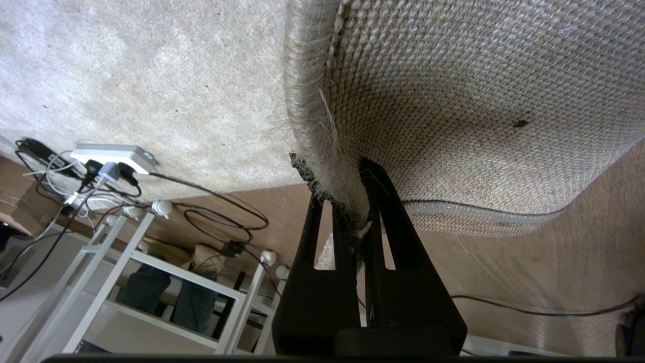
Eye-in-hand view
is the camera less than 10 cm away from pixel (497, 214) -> Nope.
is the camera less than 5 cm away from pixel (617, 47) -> Nope.
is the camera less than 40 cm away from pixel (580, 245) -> Nope.
